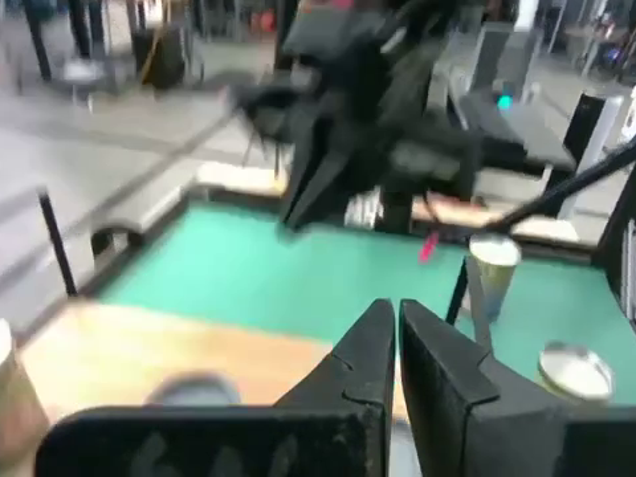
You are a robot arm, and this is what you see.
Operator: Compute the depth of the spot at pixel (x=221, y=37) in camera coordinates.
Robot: Around 5.845 metres.
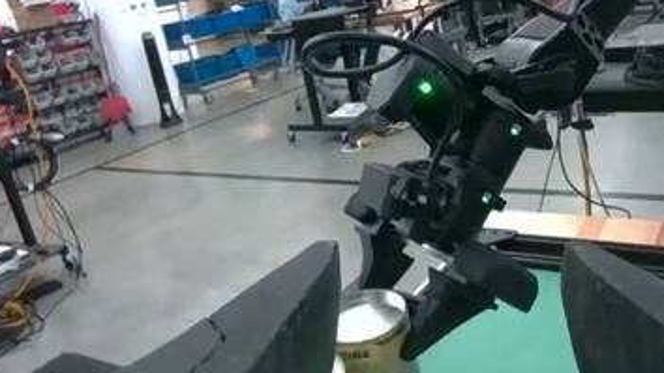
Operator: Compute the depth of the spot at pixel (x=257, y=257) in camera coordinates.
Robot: Around 3.064 metres.
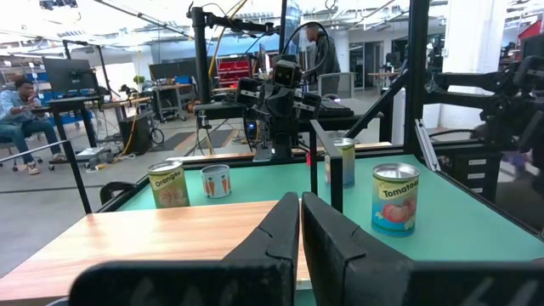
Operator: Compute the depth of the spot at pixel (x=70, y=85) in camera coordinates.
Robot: Around 3.728 metres.
